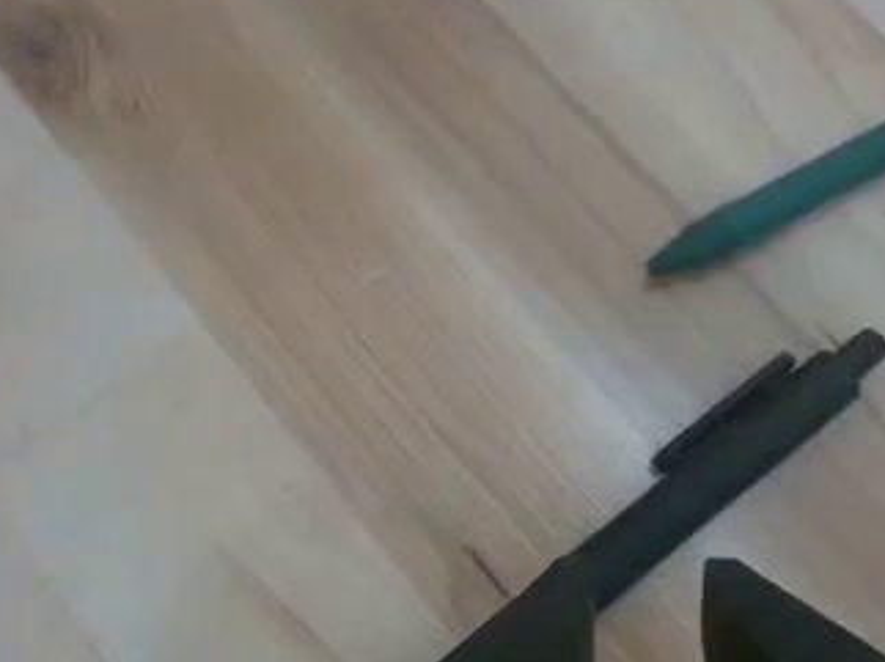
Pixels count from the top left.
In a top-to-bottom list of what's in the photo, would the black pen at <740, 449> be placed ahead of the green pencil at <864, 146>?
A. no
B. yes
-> A. no
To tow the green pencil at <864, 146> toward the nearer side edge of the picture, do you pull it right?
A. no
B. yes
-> B. yes
